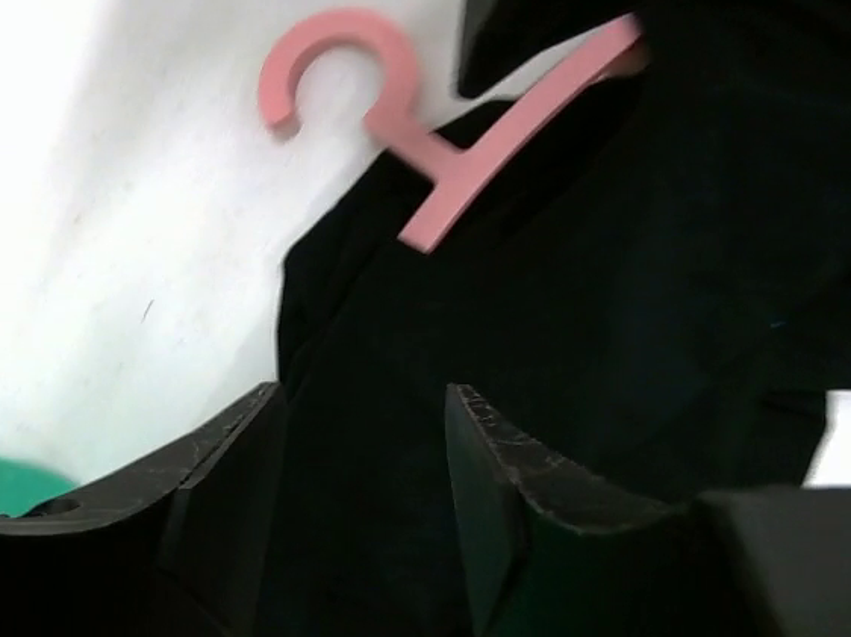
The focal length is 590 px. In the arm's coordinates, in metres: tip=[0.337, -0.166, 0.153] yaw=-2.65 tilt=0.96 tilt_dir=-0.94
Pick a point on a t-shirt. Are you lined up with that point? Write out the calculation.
T-shirt: pixel (647, 292)
Spot straight below the gripper: (421, 384)
Gap right in the image ≈ 0.090 m
Gap up in the image ≈ 0.035 m
Image right, in the arm's axes = (cos(yaw), sin(yaw)) = (cos(-2.65), sin(-2.65)) = (-0.882, -0.472)
Image up, in the arm's axes = (-sin(yaw), cos(yaw)) = (0.472, -0.882)
Move = gap right × image right + gap up × image up = 0.090 × (-0.882, -0.472) + 0.035 × (0.472, -0.882) = (-0.063, -0.073) m
Goal = tip + move = (0.337, -0.166) + (-0.063, -0.073) = (0.274, -0.239) m
Distance to move = √((-0.063)² + (-0.073)²) = 0.096 m
Lined up (within 0.02 m)? 0.096 ≥ 0.02, so no
